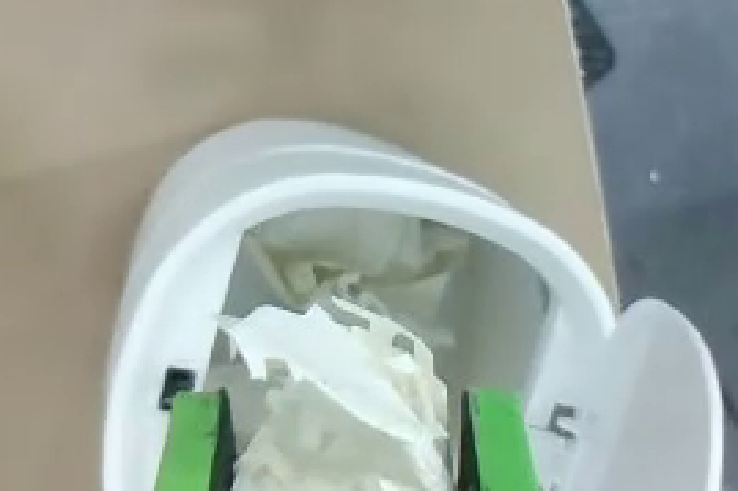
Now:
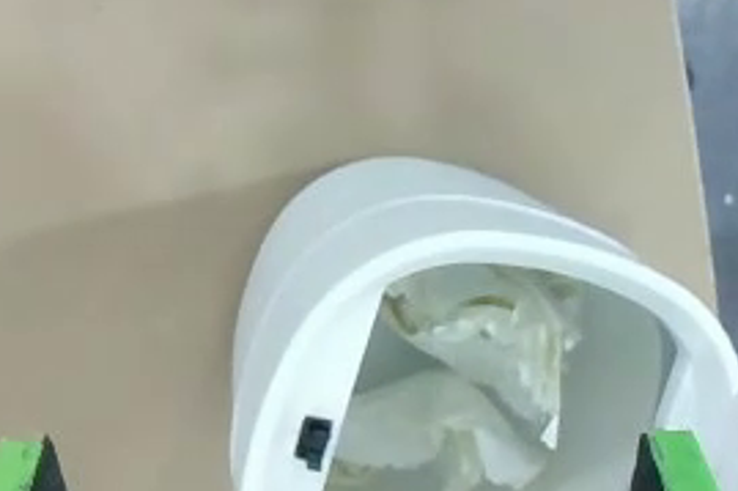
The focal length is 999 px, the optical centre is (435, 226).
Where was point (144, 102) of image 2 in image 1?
[27, 69]
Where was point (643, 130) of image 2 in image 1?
[530, 87]
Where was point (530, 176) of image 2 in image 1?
[416, 135]
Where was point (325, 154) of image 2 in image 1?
[207, 117]
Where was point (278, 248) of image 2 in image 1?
[157, 208]
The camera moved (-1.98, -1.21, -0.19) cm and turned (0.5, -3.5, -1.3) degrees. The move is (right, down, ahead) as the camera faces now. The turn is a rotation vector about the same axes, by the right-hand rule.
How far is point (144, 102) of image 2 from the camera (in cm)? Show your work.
Same point in image 1: (27, 69)
Lens distortion: too large to triangulate
Depth by eye: about 34.4 cm
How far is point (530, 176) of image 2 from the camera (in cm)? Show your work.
Same point in image 1: (416, 135)
Lens distortion: small
With the camera's turn undone = (416, 135) rotated by (-0.5, 3.5, 1.3) degrees = (479, 144)
Disparity in x = 479 - 530 = -51 px
Pixels from centre = 479 - 435 = 44 px
Depth = (focal length * move right - pixels from centre * move ahead) / disparity = (999 * (-1.98) - 44 * (-0.19)) / (-51) = (-1978.02 - (-8.36)) / (-51) = -1969.66 / (-51) = 38.6 cm
